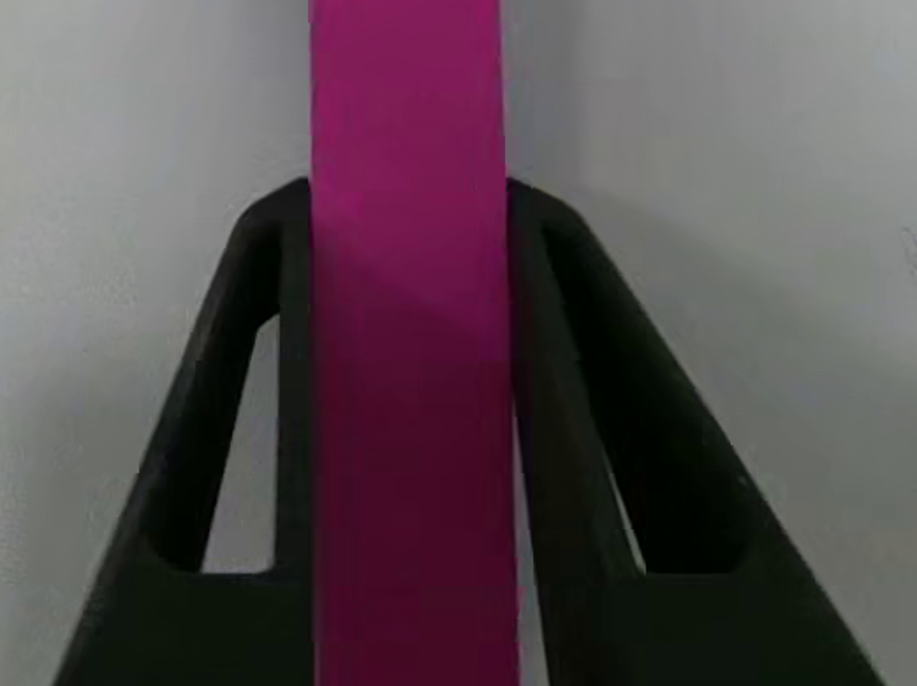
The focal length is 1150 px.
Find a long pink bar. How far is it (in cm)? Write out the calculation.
Pixel: (405, 185)
Opposite edges: (314, 274), (507, 270)
Apparent size = sqrt((507 - 314)^2 + (274 - 270)^2) = 193 px
Physical size: about 1.9 cm
Depth = focal length * physical size / apparent size = 1150 * 1.9 / 193 = 11.3 cm
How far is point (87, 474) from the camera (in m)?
0.124
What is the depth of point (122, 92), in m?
0.128
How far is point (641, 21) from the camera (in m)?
0.129
